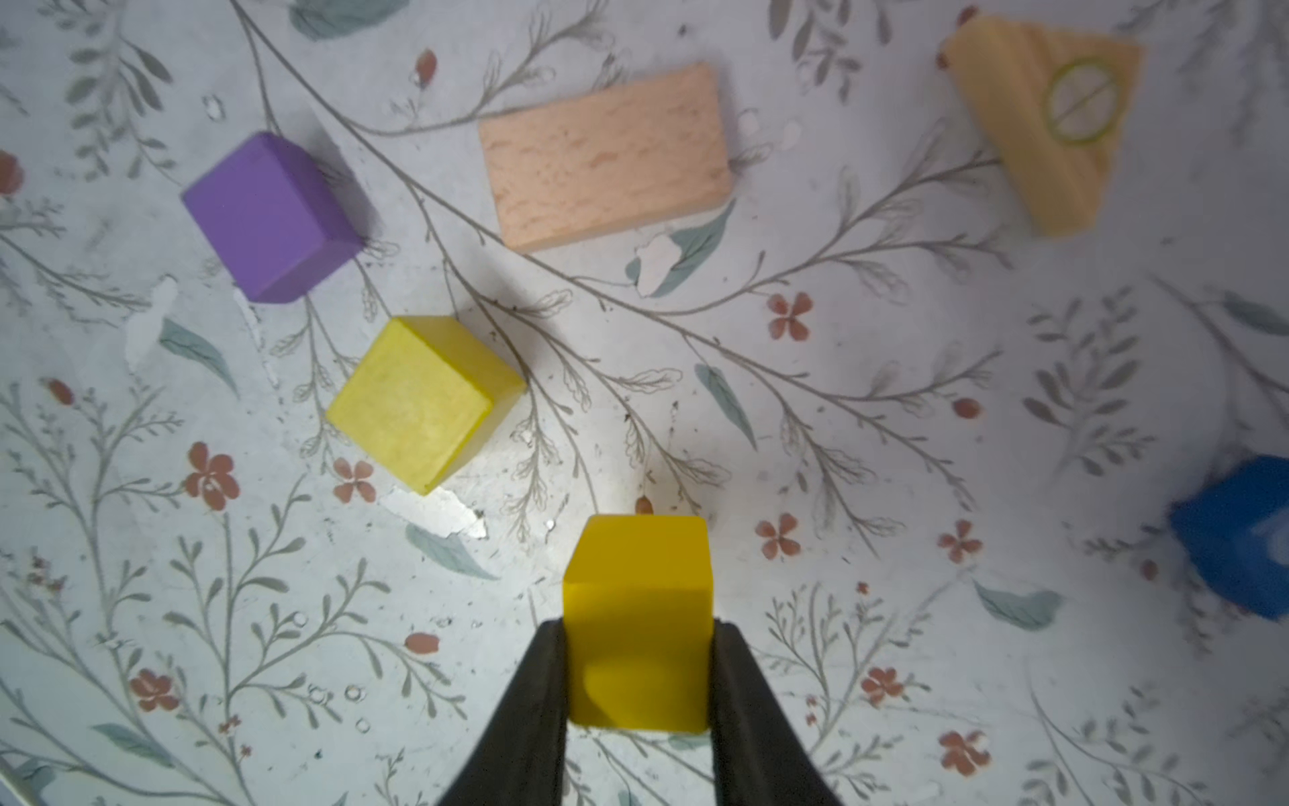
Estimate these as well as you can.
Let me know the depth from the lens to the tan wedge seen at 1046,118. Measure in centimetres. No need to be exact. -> About 11cm.
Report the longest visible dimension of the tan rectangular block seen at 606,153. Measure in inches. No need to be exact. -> About 2in.
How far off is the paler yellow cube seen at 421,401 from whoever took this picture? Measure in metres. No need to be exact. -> About 0.11m.
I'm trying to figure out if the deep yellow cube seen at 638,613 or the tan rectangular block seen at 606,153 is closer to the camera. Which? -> The deep yellow cube.
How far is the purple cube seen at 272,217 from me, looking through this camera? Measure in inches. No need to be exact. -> About 5in.
